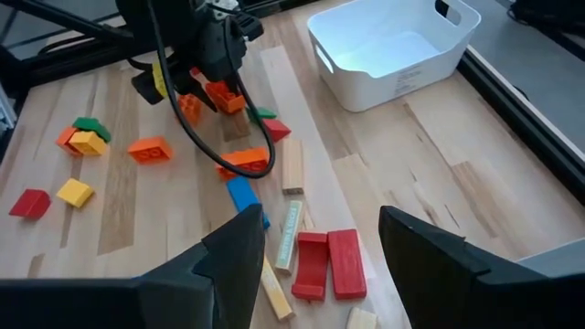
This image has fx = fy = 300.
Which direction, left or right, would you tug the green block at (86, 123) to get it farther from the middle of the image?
left
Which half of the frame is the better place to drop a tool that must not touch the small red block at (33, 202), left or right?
right
